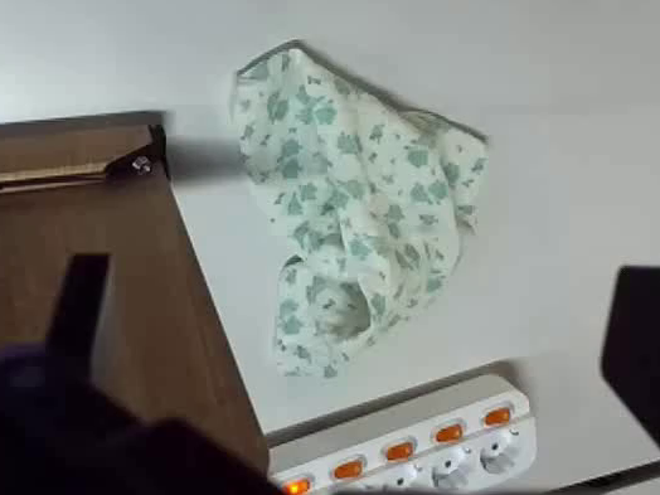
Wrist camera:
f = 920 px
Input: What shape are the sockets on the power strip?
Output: Round
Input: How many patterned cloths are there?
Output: There is one patterned cloth.
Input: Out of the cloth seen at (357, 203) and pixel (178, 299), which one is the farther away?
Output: The cloth seen at (357, 203).
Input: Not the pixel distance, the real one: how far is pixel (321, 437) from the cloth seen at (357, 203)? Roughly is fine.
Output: 21cm.
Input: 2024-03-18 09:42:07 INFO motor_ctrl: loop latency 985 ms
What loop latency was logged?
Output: The logged loop latency was 985 ms.
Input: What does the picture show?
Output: A crumpled white cloth with a green floral pattern lies on a white surface, between a brown clipboard-like board and a white power strip with orange switches, with dark gripper parts at the edges.
